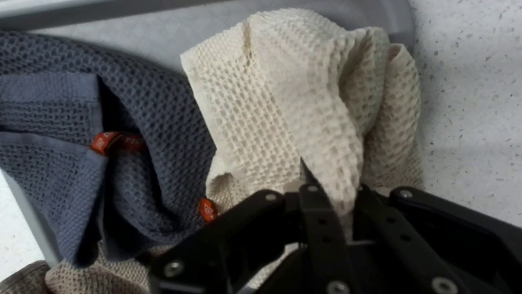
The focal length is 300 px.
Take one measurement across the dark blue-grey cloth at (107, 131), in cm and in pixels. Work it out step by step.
Physical size ≈ 13.4 cm
Endpoints: (107, 51), (107, 249)
Size in pixels = 249 - 51 = 198 px
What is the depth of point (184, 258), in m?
0.087
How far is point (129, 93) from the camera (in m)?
0.182
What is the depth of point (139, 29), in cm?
19.6
